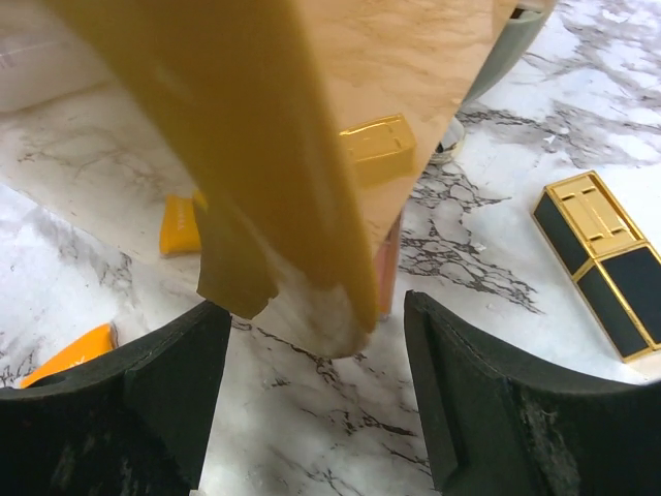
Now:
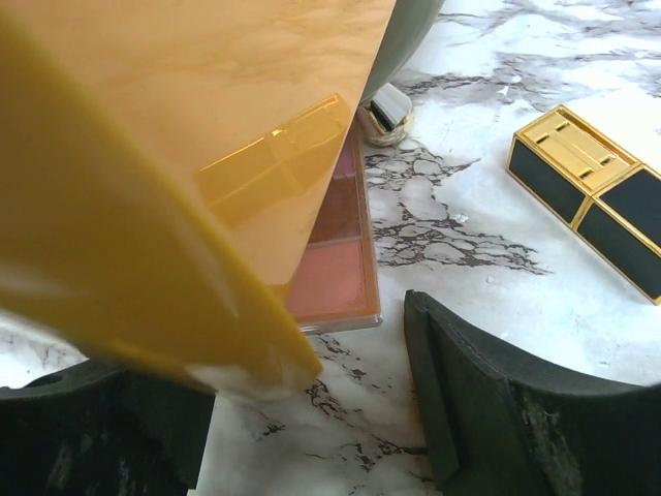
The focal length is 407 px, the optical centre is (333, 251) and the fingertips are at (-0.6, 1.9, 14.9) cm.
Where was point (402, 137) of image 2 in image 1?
[447, 160]
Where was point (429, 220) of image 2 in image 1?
[451, 241]
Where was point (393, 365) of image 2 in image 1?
[390, 356]
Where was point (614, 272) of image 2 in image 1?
[596, 326]
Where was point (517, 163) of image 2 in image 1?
[542, 211]
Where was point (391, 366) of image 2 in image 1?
[389, 356]
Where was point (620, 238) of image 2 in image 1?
[608, 300]
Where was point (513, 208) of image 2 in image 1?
[528, 249]
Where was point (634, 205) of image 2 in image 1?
[628, 276]
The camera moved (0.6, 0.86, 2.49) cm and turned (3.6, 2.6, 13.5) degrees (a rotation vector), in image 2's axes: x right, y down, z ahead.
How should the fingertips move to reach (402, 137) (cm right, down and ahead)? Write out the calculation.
Match in image 1: (447, 160)
Lens distortion: small
Corrected for the turn = (447, 160) rotated by (-3.6, -2.6, -13.5) degrees = (405, 166)
Disparity in y = 166 - 137 = 29 px
Pixels from centre = 166 - 251 = -85 px
Depth = (focal length * move down - pixels from centre * move ahead) / disparity = (407 * 0.86 - (-85) * 2.49) / 29 = (350.02 - (-211.65)) / 29 = 561.67 / 29 = 19.4 cm
Right of the camera = (x - centre x) * depth / focal length = (402 - 333) * 19.4 / 407 = 3.3 cm
Down from the camera = (y - centre y) * depth / focal length = (137 - 251) * 19.4 / 407 = -5.4 cm
From the fingertips = (right, down, depth) - fingertips = (3.3, -5.4, 19.4) - (-0.6, 1.9, 14.9) = (3.9, -7.3, 4.5) cm
Between the fingers? no
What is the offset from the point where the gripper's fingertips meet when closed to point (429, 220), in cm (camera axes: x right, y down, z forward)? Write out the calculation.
Match in image 1: (451, 241)
Lens distortion: small
Corrected for the turn = (451, 241) rotated by (-3.6, -2.6, -13.5) degrees = (429, 242)
Disparity in y = 242 - 220 = 22 px
Pixels from centre = 242 - 251 = -9 px
Depth = (focal length * move down - pixels from centre * move ahead) / disparity = (407 * 0.86 - (-9) * 2.49) / 22 = (350.02 - (-22.41)) / 22 = 372.43 / 22 = 16.9 cm
Right of the camera = (x - centre x) * depth / focal length = (429 - 333) * 16.9 / 407 = 4.0 cm
Down from the camera = (y - centre y) * depth / focal length = (220 - 251) * 16.9 / 407 = -1.3 cm
From the fingertips = (right, down, depth) - fingertips = (4.0, -1.3, 16.9) - (-0.6, 1.9, 14.9) = (4.6, -3.2, 2.0) cm
Between the fingers? no
